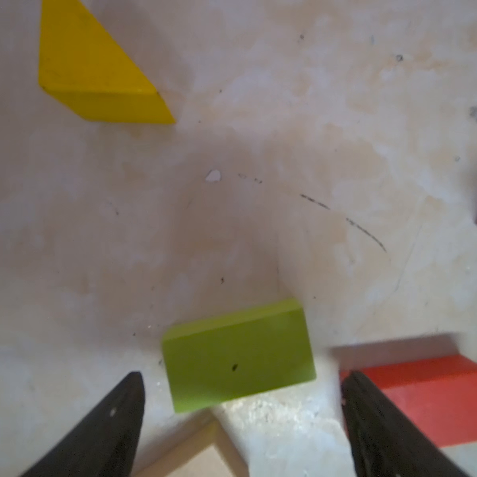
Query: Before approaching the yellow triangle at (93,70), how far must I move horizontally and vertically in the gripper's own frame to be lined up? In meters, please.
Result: 0.052 m left and 0.094 m up
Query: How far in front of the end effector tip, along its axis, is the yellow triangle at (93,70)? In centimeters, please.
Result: 4.6 cm
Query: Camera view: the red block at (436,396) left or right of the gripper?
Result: right
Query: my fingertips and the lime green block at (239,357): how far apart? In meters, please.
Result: 0.012 m
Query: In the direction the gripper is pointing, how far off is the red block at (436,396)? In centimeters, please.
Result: 1.1 cm
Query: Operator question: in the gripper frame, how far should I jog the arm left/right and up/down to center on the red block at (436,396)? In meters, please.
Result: 0.083 m right and 0.021 m down
